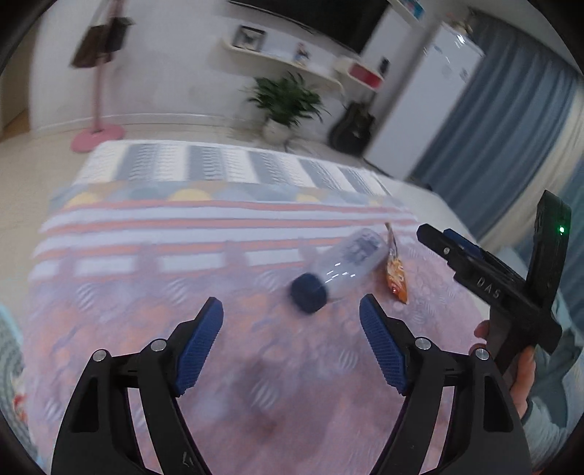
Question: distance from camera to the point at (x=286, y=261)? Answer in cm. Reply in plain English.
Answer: The camera's distance to the point at (x=286, y=261) comes out to 26.9 centimeters.

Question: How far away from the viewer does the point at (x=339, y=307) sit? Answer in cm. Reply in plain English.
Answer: In this image, the depth of the point at (x=339, y=307) is roughly 25.2 centimeters.

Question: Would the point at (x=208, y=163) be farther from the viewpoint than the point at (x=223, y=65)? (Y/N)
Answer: N

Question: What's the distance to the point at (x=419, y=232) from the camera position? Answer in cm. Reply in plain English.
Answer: The point at (x=419, y=232) is at a depth of 18.8 centimeters.

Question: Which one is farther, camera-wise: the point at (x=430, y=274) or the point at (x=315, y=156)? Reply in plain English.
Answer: Between the point at (x=430, y=274) and the point at (x=315, y=156), the one lying at greater depth is the point at (x=315, y=156).

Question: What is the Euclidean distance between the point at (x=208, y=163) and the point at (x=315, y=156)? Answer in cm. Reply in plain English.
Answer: The estimated distance from the point at (x=315, y=156) to the point at (x=208, y=163) is 142.1 centimeters.

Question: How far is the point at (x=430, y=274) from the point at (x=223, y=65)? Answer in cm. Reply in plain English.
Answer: A string stretched from the point at (x=430, y=274) to the point at (x=223, y=65) would measure 156.4 centimeters.

